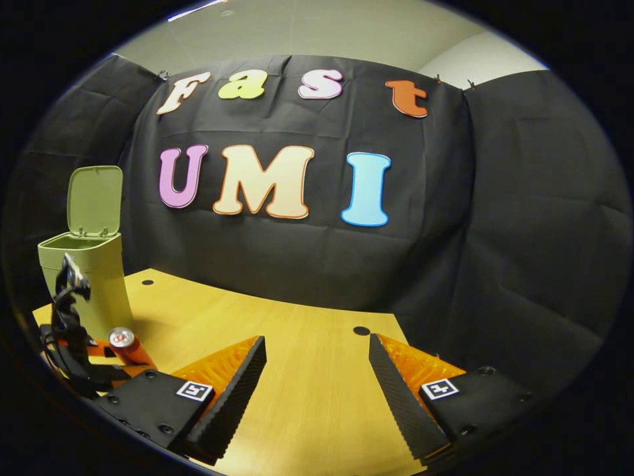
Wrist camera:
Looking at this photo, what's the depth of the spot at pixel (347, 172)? I'd say 716 mm.
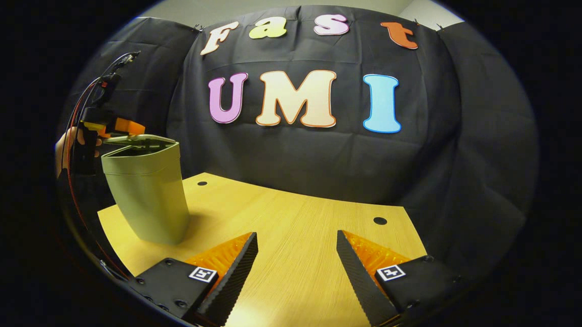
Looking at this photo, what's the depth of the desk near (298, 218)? I'd say 513 mm.
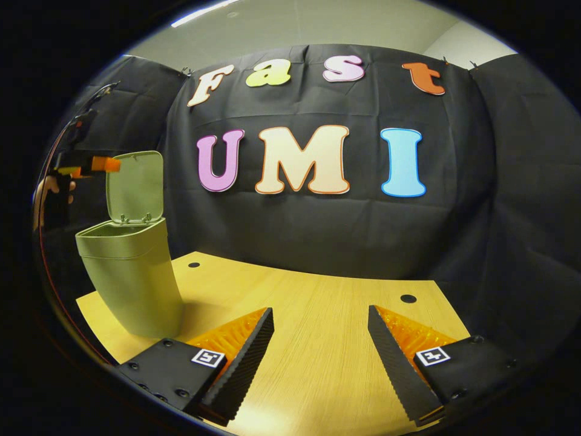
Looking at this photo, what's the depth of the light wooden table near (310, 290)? I'd say 566 mm.
